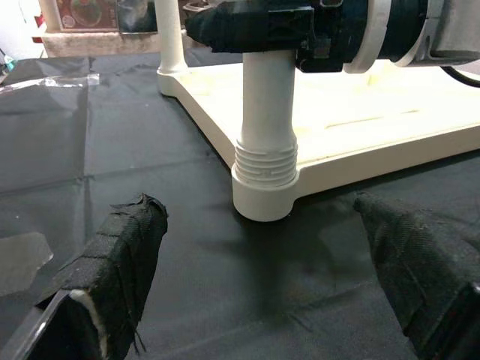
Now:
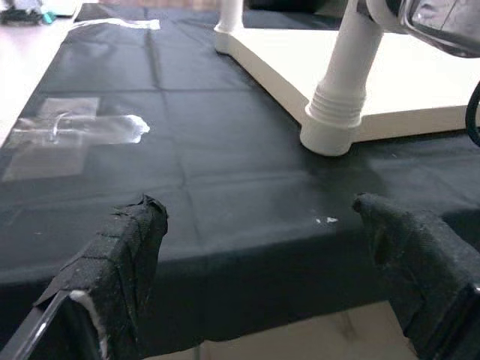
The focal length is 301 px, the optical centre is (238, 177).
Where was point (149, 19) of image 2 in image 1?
[90, 73]
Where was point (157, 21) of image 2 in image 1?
[97, 75]
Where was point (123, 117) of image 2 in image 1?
[21, 231]
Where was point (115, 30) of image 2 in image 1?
[45, 93]
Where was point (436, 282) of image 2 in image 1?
on the gripper
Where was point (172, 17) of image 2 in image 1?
[118, 67]
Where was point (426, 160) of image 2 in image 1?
hidden
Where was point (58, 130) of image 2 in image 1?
out of view
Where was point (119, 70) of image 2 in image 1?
[36, 151]
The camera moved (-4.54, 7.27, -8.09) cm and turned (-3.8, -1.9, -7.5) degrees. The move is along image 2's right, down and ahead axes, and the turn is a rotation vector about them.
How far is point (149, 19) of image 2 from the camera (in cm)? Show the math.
Match in image 1: (90, 73)
Lens distortion: small
With the camera's turn undone = (90, 73) rotated by (3.8, 1.9, 7.5) degrees = (115, 34)
Shift in x = 115 - 149 = -34 px
Pixels from centre = 115 - 238 = -123 px
Depth = (focal length · move right - pixels from centre · move ahead) / shift = (301 · (-4.54) - (-123) · (-8.09)) / (-34) = (-1366.54 - 995.07) / (-34) = -2361.61 / (-34) = 69.5 cm
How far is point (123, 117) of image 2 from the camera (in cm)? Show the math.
Match in image 1: (21, 231)
Lens distortion: small
With the camera's turn undone = (21, 231) rotated by (3.8, 1.9, 7.5) degrees = (33, 182)
Shift in x = 33 - 123 = -90 px
Pixels from centre = 33 - 238 = -205 px
Depth = (focal length · move right - pixels from centre · move ahead) / shift = (301 · (-4.54) - (-205) · (-8.09)) / (-90) = (-1366.54 - 1658.45) / (-90) = -3024.99 / (-90) = 33.6 cm
